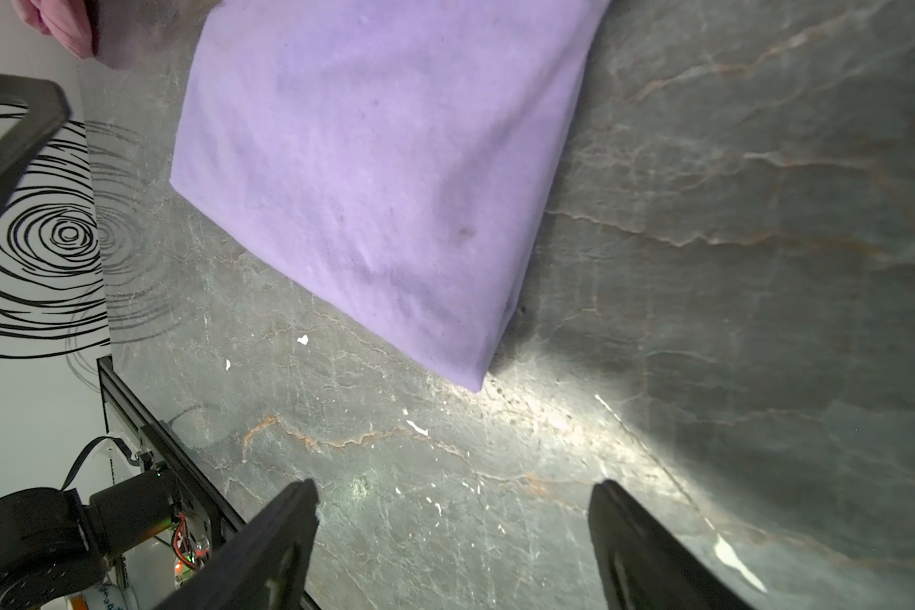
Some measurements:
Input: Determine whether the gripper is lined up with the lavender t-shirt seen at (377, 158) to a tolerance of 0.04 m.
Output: nope
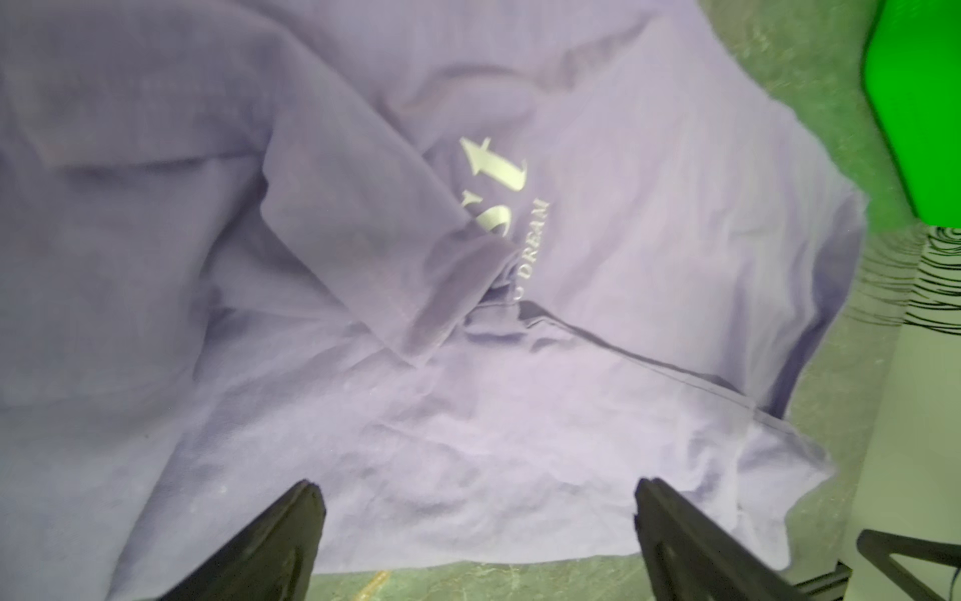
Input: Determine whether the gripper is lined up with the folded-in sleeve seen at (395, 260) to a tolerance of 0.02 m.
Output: nope
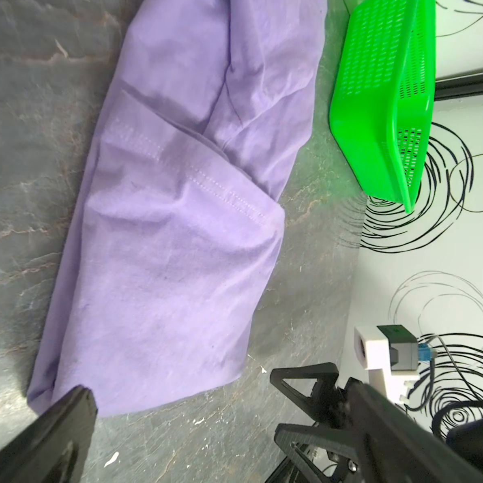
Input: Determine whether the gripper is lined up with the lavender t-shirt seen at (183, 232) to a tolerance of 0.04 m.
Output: yep
